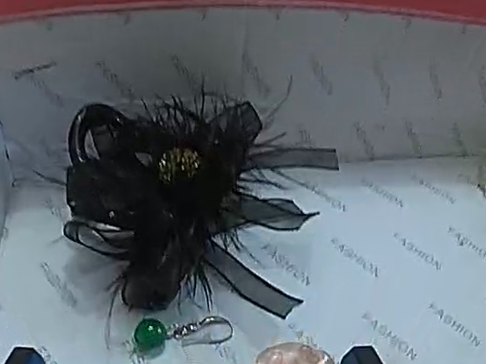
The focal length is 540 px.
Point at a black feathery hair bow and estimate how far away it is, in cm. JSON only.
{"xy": [159, 187], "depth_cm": 16.0}
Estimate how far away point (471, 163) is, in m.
0.232
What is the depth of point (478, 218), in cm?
20.6
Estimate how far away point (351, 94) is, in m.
0.206
